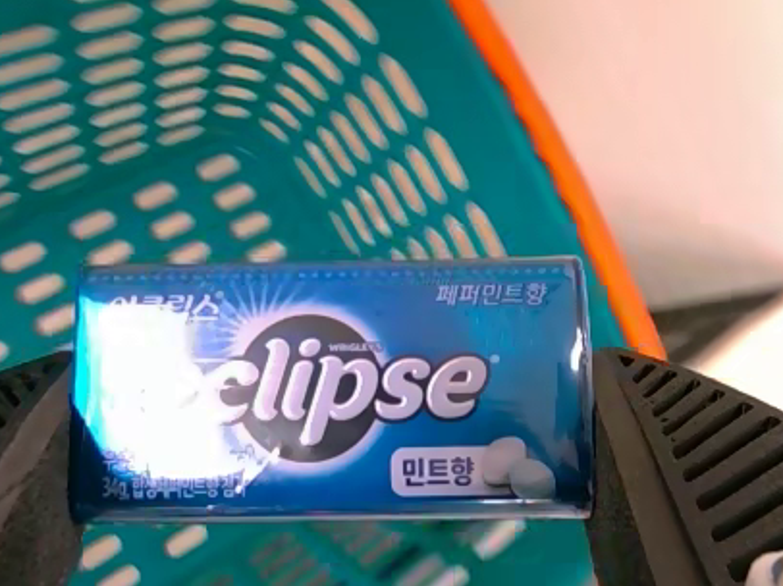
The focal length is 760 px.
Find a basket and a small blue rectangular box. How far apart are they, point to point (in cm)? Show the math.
Basket: at (191, 56), depth ≈ 31.1 cm
Small blue rectangular box: at (355, 388), depth ≈ 10.5 cm
Gap across the image ≈ 13.8 cm
Depth gap = 31.1 − 10.5 = 20.6 cm
Distance = √(gap across the image² + depth gap²) = √(13.8² + 20.6²) = 24.8 cm
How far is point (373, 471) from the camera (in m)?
0.103
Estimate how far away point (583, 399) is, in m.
0.106
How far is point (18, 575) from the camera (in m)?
0.085
